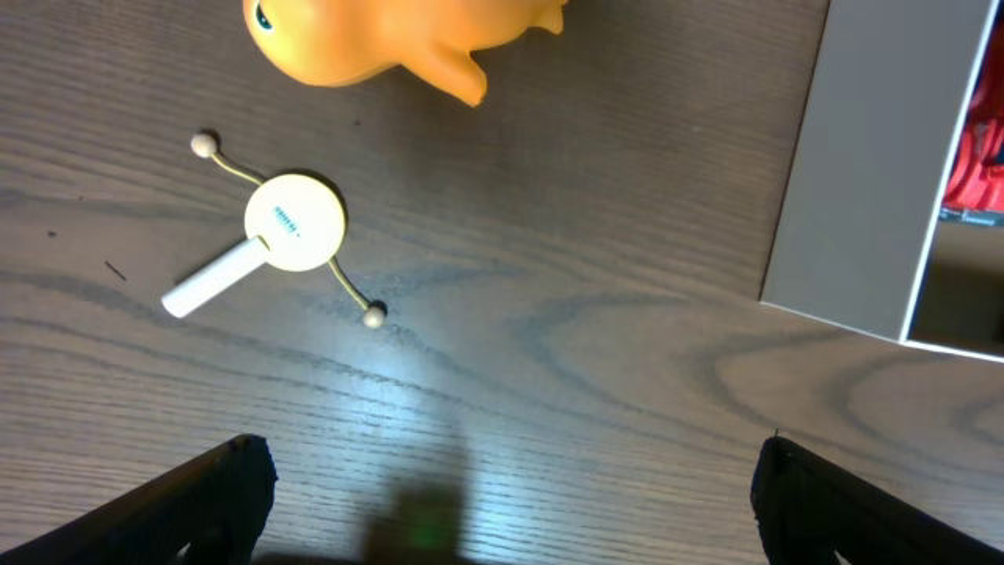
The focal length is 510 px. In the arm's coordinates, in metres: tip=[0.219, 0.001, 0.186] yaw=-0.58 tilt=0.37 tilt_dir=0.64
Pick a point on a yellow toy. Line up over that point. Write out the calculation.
Yellow toy: at (333, 41)
Where the gripper would land: (458, 303)
Offset right in the picture ~ -0.054 m
Offset up in the picture ~ 0.119 m
Picture right, in the arm's axes = (cos(yaw), sin(yaw)) = (cos(-0.58), sin(-0.58)) = (0.836, -0.548)
Picture up, in the arm's axes = (-sin(yaw), cos(yaw)) = (0.548, 0.836)
Move = offset right * picture right + offset up * picture up = -0.054 * (0.836, -0.548) + 0.119 * (0.548, 0.836) = (0.020, 0.129) m
New position = tip + move = (0.219, 0.001) + (0.020, 0.129) = (0.239, 0.130) m
Length of the move = sqrt(0.020**2 + 0.129**2) = 0.131 m
Lined up before moving (within 0.02 m)? 0.131 >= 0.02, so no
